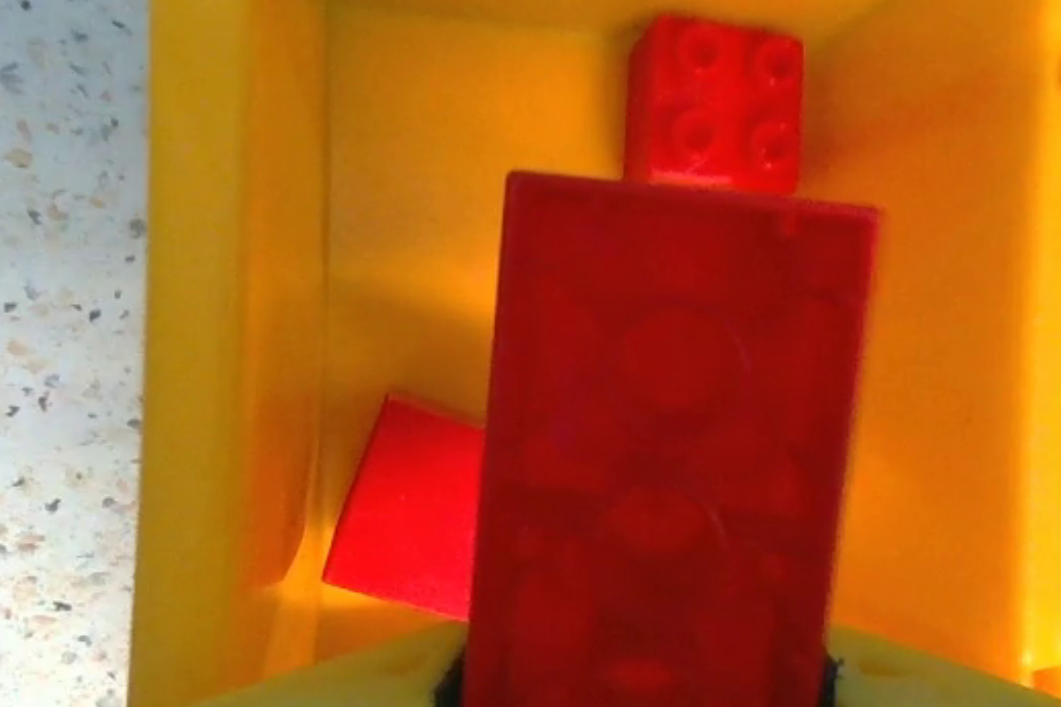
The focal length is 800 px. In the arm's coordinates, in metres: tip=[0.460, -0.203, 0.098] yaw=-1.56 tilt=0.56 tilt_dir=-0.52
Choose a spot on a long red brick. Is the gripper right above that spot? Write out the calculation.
Long red brick: at (667, 495)
Where the gripper would land: (636, 662)
Error right in the picture ≈ -0.004 m
Error up in the picture ≈ 0.023 m
Picture right, in the arm's axes = (cos(yaw), sin(yaw)) = (cos(-1.56), sin(-1.56)) = (0.011, -1.000)
Picture up, in the arm's axes = (-sin(yaw), cos(yaw)) = (1.000, 0.011)
Move = error right × picture right + error up × picture up = -0.004 × (0.011, -1.000) + 0.023 × (1.000, 0.011) = (0.023, 0.004) m
Target = tip + move = (0.460, -0.203) + (0.023, 0.004) = (0.483, -0.199) m
Length of the move = √(0.023² + 0.004²) = 0.023 m
Lined up (within 0.02 m)? 0.023 ≥ 0.02, so no
